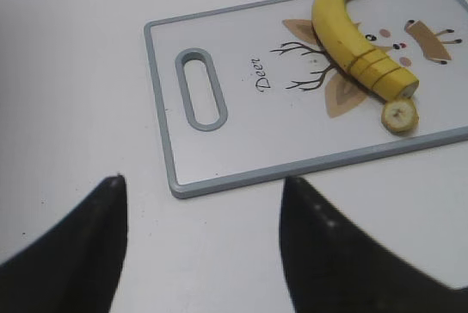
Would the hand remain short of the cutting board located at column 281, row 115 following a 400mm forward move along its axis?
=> No.
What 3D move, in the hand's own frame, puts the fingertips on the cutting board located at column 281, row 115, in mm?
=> 79mm right, then 86mm down, then 259mm forward.
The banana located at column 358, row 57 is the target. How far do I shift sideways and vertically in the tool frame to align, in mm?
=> 149mm right, then 36mm down.
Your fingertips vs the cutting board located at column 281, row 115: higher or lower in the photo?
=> Lower.
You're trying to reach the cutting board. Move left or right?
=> Right.
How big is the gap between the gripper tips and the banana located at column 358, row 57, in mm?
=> Approx. 318mm.
